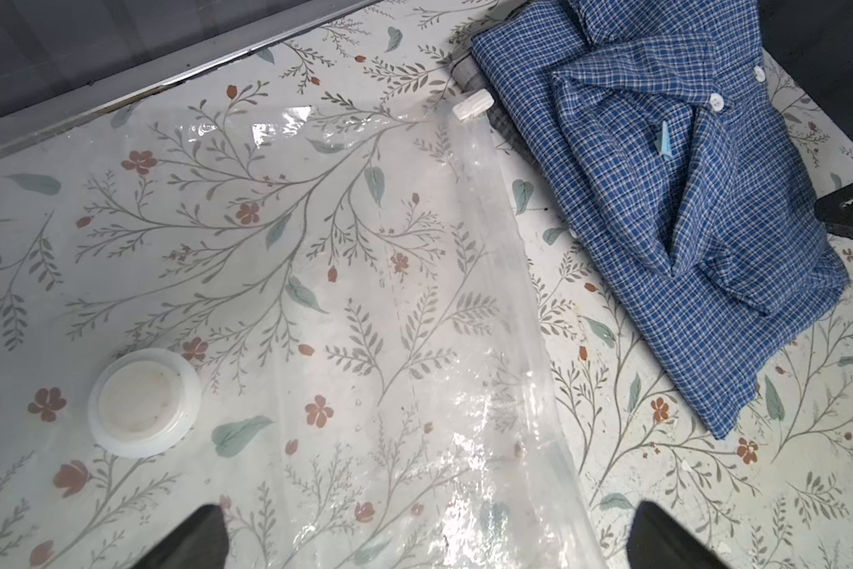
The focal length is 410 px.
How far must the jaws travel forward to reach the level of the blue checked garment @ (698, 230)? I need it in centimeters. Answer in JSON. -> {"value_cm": 22.3}
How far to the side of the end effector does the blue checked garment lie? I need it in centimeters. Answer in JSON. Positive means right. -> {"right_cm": 19.8}
